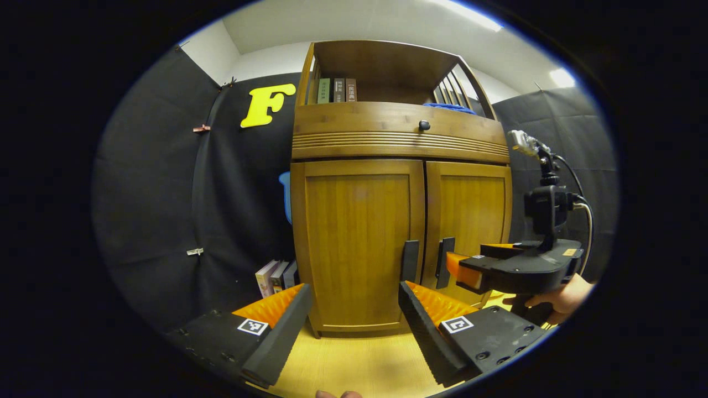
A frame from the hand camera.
### Distance from camera: which is greater, the shoe cabinet located at (398, 138) or pixel (279, 297)?
The shoe cabinet located at (398, 138)

### From where this photo was taken, how far away is pixel (247, 189) in centimetres?
74.5 centimeters

### I'd like the distance from the camera to pixel (448, 119). Answer in centimetres.
33.6 centimeters

### Find how much deeper pixel (286, 183) is than pixel (354, 87) in this image. Answer in centimetres.
20.1 centimeters

### Compute the depth of pixel (456, 126) in camera coordinates. Answer in centimetres.
33.5 centimeters

### Report the point-to-point distance between pixel (448, 119) and the shoe cabinet located at (398, 138). Answer in centimetres.
15.3 centimeters

